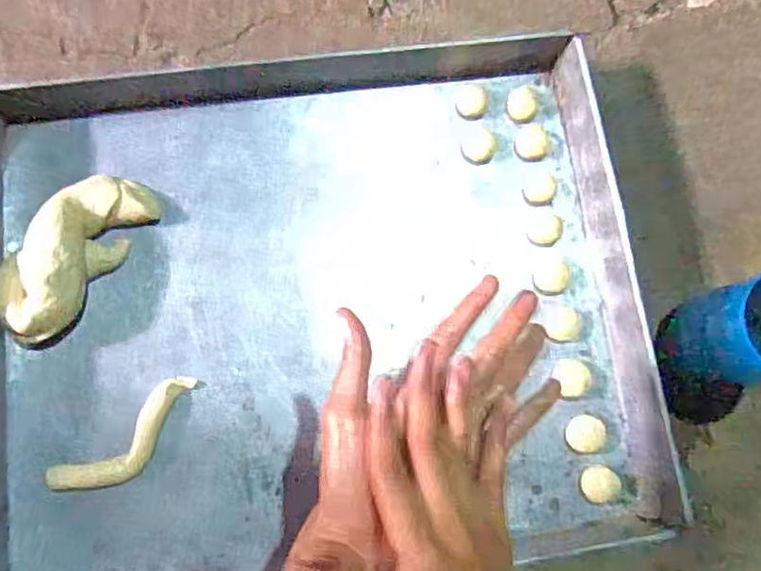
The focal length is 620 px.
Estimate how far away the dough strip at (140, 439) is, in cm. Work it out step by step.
Edge pixels: (53, 490), (199, 380)
Actual span ≈ 14.7 cm
Span in pixels = √((199 - 53)² + (490 - 380)²) = 183 px
Distance = focal length · actual span / span in pixels = 620 · 14.7 / 183 = 49.8 cm
